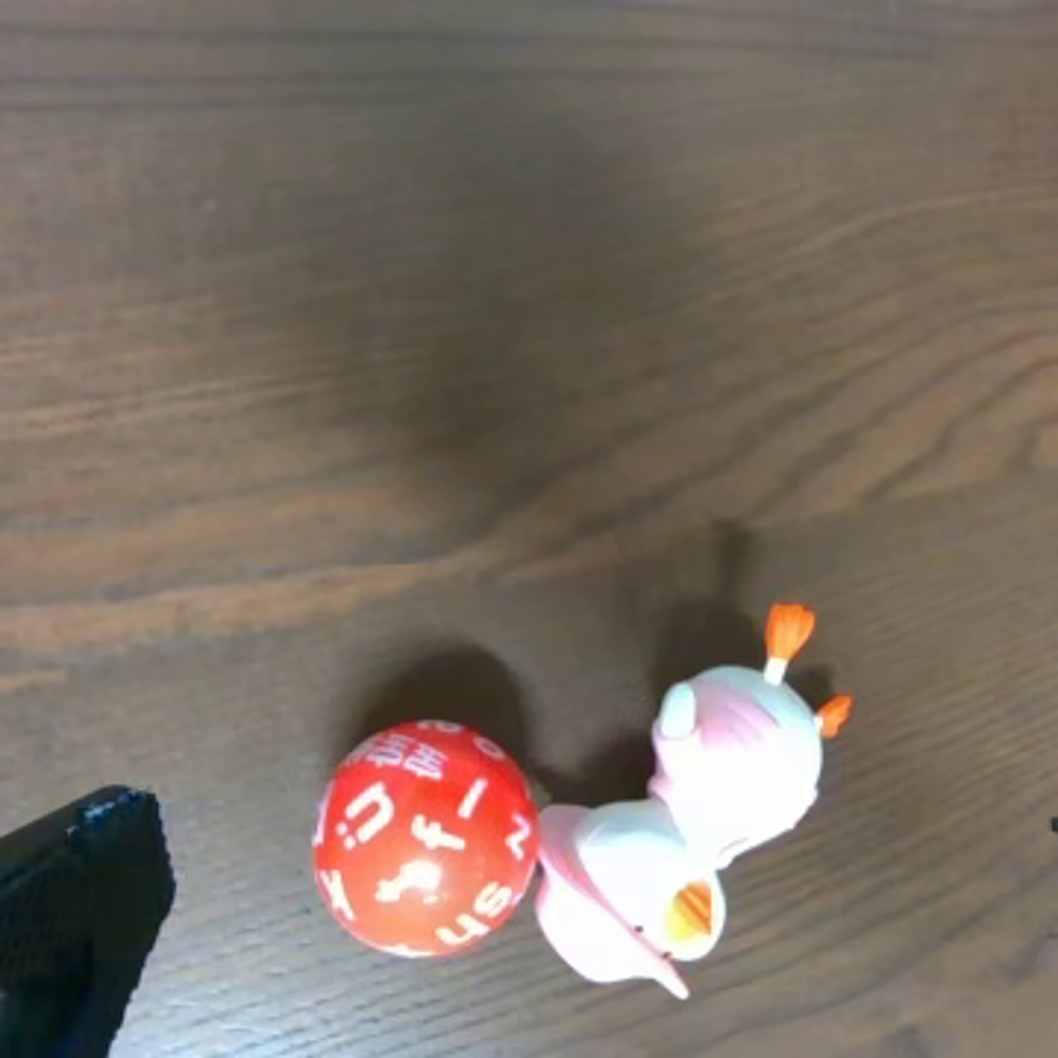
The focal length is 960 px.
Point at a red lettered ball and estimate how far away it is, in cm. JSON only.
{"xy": [424, 839], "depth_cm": 24.6}
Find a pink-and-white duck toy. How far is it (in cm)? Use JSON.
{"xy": [633, 853], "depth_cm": 27.6}
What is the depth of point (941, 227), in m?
0.405
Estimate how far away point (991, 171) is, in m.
0.418
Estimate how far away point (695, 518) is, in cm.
35.2
